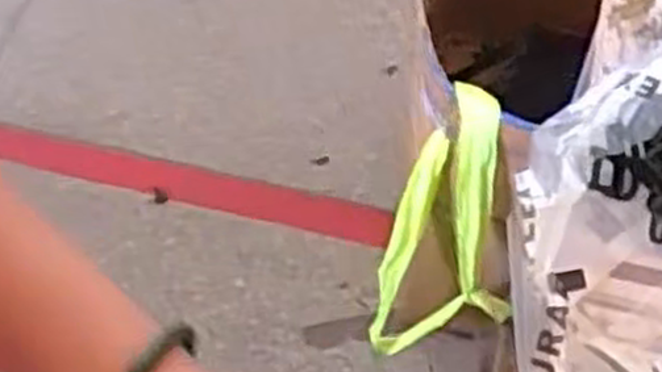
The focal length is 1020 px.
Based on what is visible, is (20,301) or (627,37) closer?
(20,301)

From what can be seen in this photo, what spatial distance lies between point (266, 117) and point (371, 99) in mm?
157

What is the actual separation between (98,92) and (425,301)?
0.607 meters

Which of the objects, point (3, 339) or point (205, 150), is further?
point (205, 150)

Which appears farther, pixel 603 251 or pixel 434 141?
pixel 434 141

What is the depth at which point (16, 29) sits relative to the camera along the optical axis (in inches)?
61.61

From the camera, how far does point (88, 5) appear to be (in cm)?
158.7

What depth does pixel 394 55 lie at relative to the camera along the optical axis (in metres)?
1.543

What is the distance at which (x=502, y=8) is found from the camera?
1472 millimetres

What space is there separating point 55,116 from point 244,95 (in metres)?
0.278

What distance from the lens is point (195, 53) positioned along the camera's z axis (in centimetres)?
155.1

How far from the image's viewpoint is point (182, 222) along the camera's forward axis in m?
1.421

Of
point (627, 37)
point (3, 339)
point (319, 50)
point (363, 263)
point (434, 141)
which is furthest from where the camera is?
point (319, 50)

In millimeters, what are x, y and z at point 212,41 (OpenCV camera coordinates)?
(-184, -224, 1564)

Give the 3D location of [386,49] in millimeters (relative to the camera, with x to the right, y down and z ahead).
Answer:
(84, -209, 1549)

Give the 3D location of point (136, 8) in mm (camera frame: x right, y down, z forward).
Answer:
(-307, -280, 1582)

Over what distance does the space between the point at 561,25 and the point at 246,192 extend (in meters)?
0.511

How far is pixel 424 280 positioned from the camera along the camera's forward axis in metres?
1.214

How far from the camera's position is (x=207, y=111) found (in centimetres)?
149.5

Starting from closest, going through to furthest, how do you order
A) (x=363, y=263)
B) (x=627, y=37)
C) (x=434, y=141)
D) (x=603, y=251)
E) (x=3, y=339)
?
(x=3, y=339) < (x=603, y=251) < (x=627, y=37) < (x=434, y=141) < (x=363, y=263)

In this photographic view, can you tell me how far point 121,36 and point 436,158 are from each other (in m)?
0.739

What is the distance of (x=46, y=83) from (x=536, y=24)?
28.60 inches

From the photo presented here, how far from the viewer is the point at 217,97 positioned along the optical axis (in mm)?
1509
